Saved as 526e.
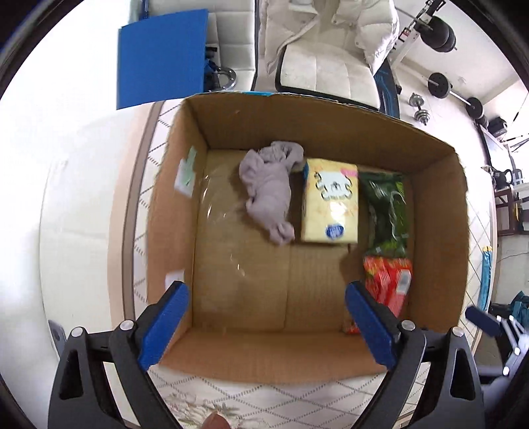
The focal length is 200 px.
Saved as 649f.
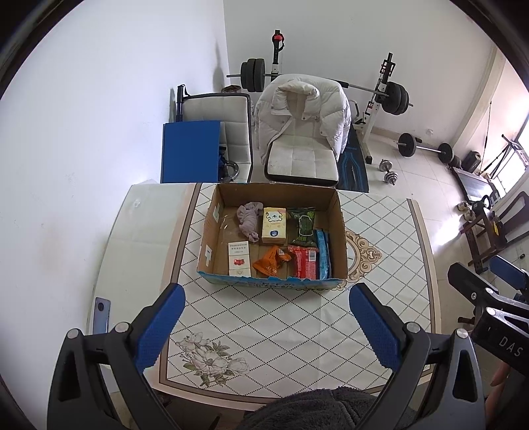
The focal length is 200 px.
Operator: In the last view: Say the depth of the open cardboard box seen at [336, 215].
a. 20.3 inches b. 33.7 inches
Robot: a
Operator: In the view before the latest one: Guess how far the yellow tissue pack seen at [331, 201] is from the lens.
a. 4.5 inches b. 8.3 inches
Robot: b
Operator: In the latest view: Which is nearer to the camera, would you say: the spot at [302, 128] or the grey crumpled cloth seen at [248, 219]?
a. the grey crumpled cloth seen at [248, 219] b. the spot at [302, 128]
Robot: a
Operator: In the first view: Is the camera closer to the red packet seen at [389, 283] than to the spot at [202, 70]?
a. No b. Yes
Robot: b
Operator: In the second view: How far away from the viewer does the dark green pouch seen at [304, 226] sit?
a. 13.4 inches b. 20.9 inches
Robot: b
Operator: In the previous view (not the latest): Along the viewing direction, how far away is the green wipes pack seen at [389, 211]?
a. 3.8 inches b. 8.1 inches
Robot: b
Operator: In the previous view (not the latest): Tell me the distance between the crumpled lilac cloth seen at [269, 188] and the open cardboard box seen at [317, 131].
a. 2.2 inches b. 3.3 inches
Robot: b
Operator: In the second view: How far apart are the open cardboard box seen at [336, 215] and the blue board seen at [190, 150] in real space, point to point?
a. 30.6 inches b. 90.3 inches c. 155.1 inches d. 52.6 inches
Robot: a
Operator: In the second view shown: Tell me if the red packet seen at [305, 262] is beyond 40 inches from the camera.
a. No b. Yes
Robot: a
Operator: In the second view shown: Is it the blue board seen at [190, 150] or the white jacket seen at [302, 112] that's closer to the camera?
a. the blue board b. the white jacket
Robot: a
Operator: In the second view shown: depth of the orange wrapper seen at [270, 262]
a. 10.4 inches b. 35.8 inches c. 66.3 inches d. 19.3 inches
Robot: d
